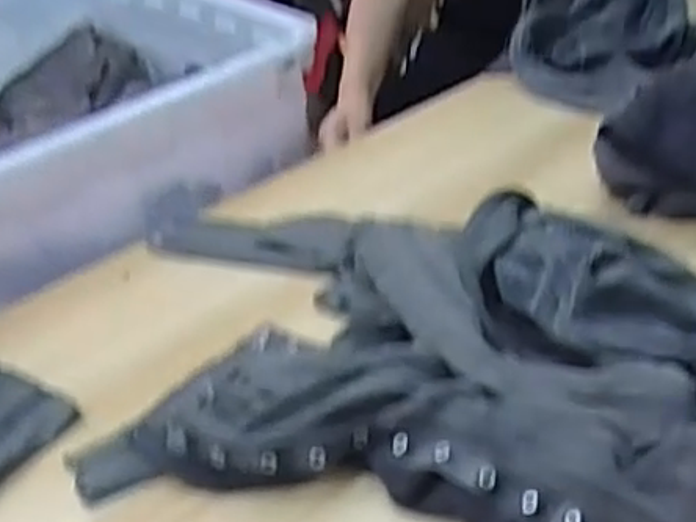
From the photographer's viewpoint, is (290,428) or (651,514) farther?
(290,428)

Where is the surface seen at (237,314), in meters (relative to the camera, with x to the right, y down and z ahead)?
(-0.091, 0.048, 0.836)

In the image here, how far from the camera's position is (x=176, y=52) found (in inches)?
84.64

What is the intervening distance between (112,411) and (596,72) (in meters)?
0.644

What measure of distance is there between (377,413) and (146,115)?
107.3 centimetres

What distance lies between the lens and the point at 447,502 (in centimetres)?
59.1

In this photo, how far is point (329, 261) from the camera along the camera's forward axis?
33.71 inches

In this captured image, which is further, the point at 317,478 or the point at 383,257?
the point at 383,257

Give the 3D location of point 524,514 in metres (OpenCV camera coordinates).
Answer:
(0.108, 0.157, 0.563)

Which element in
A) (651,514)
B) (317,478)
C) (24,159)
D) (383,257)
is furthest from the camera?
(24,159)

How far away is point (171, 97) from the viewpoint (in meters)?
1.626

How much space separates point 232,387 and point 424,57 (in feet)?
3.154

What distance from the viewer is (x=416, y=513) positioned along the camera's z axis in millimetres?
600

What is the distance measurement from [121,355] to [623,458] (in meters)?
0.452

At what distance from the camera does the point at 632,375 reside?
60.9cm

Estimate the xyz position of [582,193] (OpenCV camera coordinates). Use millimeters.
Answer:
(228, -66, 908)

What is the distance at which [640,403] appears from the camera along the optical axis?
590mm

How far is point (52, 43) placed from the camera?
233.8 centimetres

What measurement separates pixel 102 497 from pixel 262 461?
122 millimetres

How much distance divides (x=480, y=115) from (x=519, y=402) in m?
0.534

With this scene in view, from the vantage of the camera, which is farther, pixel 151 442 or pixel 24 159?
pixel 24 159

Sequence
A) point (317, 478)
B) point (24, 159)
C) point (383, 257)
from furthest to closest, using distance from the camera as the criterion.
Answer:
1. point (24, 159)
2. point (383, 257)
3. point (317, 478)

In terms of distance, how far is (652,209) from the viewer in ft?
2.723
